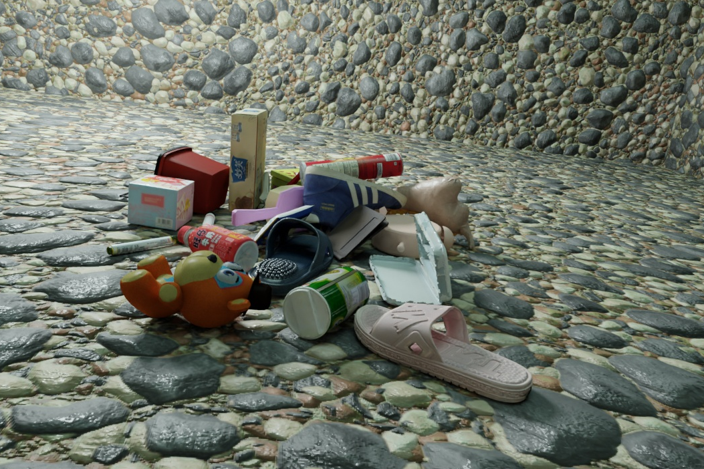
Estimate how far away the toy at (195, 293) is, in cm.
76.0
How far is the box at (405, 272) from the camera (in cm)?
97.9
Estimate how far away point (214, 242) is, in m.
0.93
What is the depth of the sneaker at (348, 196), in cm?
120.4
